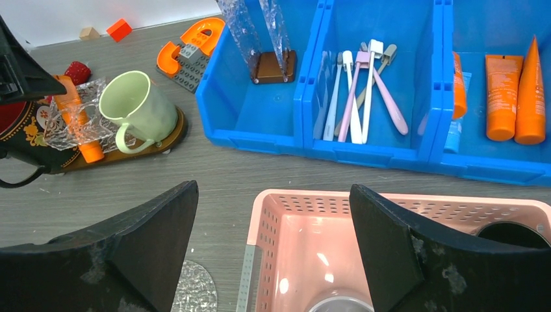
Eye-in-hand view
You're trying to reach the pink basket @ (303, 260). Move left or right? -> Right for the pink basket @ (303, 260).
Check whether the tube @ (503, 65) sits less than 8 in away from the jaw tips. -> Nope.
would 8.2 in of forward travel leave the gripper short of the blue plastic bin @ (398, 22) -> Yep.
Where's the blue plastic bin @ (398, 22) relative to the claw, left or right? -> My answer: right.
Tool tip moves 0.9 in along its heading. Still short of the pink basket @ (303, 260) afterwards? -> Yep.
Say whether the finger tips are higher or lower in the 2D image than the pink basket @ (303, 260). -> In the 2D image, the finger tips appear higher than the pink basket @ (303, 260).
